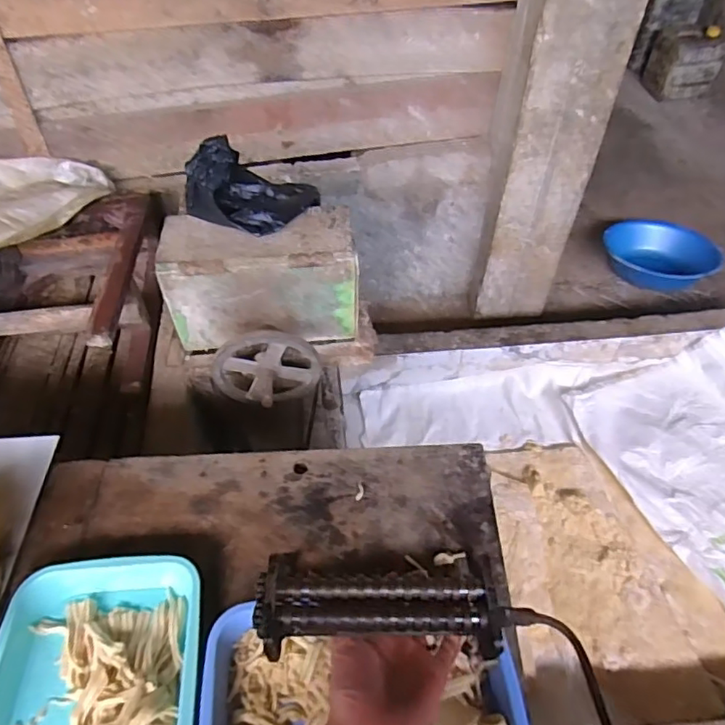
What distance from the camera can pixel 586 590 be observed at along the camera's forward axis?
1449 mm

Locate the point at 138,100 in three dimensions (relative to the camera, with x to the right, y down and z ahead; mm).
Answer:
(-600, -703, 1486)

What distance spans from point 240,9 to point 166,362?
0.917 metres

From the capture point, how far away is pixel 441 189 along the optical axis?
5.880 feet

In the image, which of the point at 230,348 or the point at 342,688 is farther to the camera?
the point at 230,348

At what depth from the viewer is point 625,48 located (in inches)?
52.82

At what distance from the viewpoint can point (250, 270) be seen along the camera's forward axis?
97.7cm

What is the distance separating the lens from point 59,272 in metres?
1.561

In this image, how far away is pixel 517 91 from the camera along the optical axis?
1484 mm

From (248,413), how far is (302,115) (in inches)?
35.72

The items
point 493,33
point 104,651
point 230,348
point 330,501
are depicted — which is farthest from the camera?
point 493,33

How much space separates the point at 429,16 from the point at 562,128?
0.463 metres

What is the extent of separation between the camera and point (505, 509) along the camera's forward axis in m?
1.513

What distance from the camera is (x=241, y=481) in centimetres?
76.1

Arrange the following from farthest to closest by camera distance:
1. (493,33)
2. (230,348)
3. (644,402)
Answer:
(644,402)
(493,33)
(230,348)

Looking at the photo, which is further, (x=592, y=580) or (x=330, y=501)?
(x=592, y=580)

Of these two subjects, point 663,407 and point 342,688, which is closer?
point 342,688

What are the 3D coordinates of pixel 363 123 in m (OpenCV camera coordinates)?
(0.001, -0.718, 1.691)

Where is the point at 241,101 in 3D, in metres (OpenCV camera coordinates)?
(-0.338, -0.724, 1.549)

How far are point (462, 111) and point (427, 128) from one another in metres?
0.114

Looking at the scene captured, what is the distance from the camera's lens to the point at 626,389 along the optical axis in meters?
1.816

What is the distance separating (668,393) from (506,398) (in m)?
0.516

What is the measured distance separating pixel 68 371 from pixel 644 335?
64.57 inches
